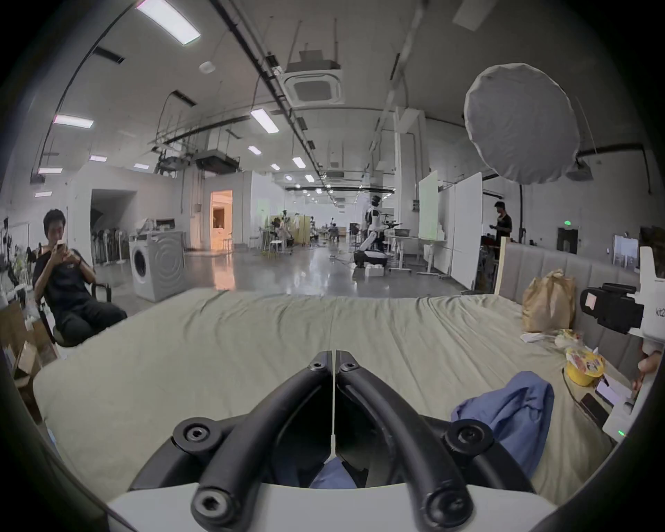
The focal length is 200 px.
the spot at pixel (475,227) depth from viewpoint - 92.8 in
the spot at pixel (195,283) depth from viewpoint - 111.4 in
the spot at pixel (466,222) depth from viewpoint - 103.1 in
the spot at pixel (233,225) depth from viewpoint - 259.9 in
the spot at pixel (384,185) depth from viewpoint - 274.3 in
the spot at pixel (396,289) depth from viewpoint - 109.6 in
